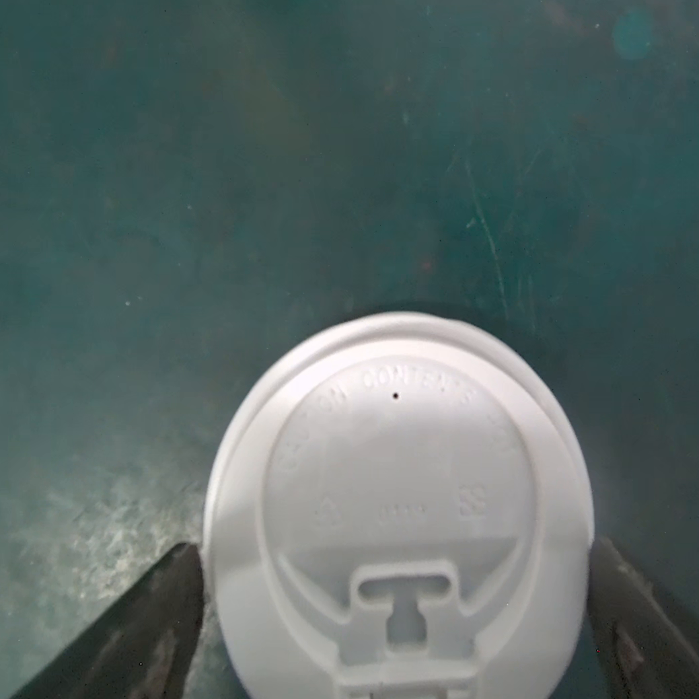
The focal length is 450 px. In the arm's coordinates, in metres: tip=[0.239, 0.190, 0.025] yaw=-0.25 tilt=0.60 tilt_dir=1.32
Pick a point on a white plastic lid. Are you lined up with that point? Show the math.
White plastic lid: pixel (399, 477)
Spot straight below the gripper: (381, 569)
Error right in the picture ~ 0.004 m
Error up in the picture ~ 0.018 m
Picture right, in the arm's axes = (cos(yaw), sin(yaw)) = (cos(-0.25), sin(-0.25)) = (0.969, -0.247)
Picture up, in the arm's axes = (-sin(yaw), cos(yaw)) = (0.247, 0.969)
Move = error right * picture right + error up * picture up = 0.004 * (0.969, -0.247) + 0.018 * (0.247, 0.969) = (0.008, 0.016) m
Goal = tip + move = (0.239, 0.190) + (0.008, 0.016) = (0.247, 0.206) m
Distance to move = sqrt(0.008**2 + 0.016**2) = 0.018 m
Lined up (within 0.02 m)? 0.018 < 0.02, so yes
